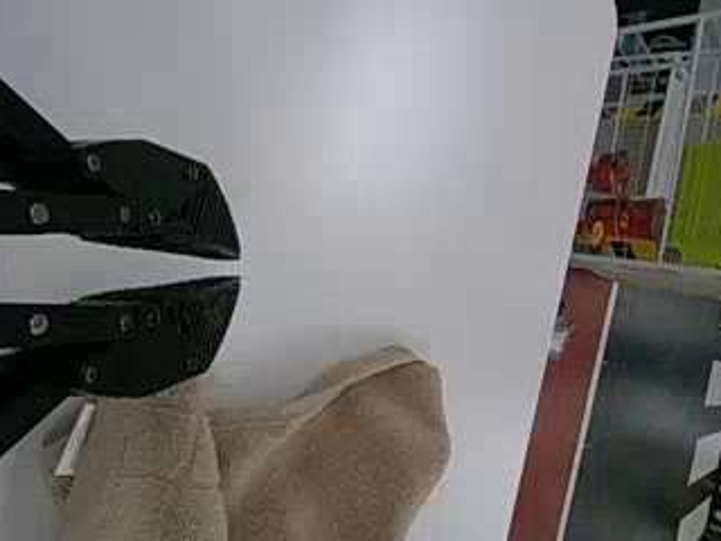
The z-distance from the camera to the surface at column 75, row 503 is 205 millimeters.
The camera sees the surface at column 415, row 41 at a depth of 309 millimeters.
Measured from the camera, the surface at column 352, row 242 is 298 millimeters away.
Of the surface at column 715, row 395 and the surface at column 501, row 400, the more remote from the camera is the surface at column 715, row 395.
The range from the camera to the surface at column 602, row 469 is 3032 millimeters.
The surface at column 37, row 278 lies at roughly 193 millimeters from the camera.
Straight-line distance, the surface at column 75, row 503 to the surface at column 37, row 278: 92 millimeters.
